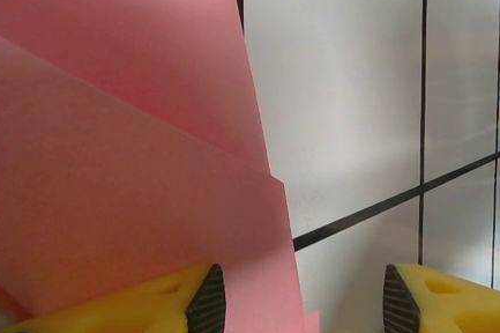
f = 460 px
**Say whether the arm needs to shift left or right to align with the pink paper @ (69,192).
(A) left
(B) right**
(A)

